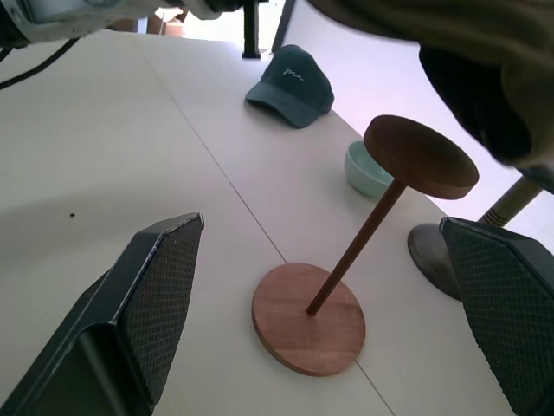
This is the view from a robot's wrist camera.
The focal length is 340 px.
- Estimate the camera's range to the spot at [190, 284]. Reply in plain English.
- I'd estimate 9.2 cm.
- farther from camera: the spot at [512, 311] than the spot at [376, 157]?
- no
- The spot at [179, 246] to the spot at [214, 141], how far? Reply in plain English.
- I'd say 54.7 cm.
- From the camera, how far is the spot at [445, 234]? Reply in plain English.
- Somewhere near 10.3 cm.
- How much distance separates the camera from the spot at [179, 246]? Reply in plain English.
- It's 8.3 cm away.
- Please identify which of the spot at [484, 251] and the spot at [214, 141] is nearest the camera. Reply in plain English.
- Pretty sure it's the spot at [484, 251].
- What's the as-the-crow-flies distance from the spot at [445, 234] to the spot at [376, 157]? Reply in plain English.
- I get 14.9 cm.
- Give the 3D distance separating the spot at [484, 251] and the spot at [512, 311]. Reply in plain English.
- About 1.5 cm.
